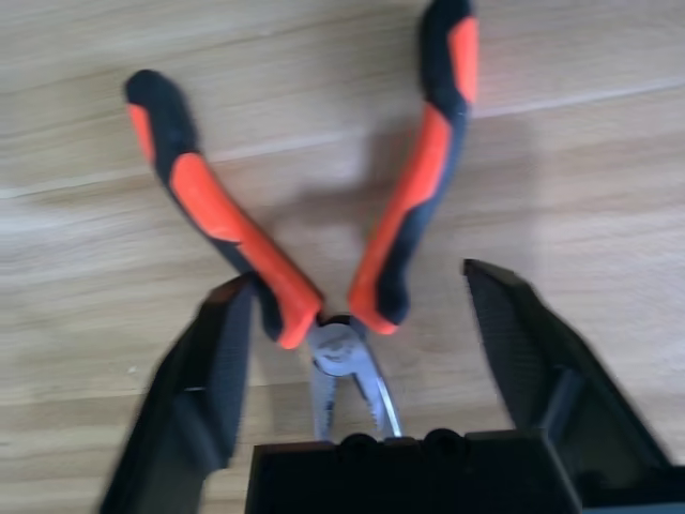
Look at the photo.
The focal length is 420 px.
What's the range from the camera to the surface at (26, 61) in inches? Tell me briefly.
Estimated at 5.6 inches.
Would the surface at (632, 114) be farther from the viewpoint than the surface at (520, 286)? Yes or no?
yes
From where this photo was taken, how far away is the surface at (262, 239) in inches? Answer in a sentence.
The surface at (262, 239) sits about 5.3 inches away.
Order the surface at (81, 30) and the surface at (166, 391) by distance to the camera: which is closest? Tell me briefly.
the surface at (166, 391)
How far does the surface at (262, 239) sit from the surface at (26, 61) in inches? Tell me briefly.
Around 4.1 inches, point to point.
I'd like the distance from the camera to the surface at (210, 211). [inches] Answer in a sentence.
Its depth is about 5.2 inches.
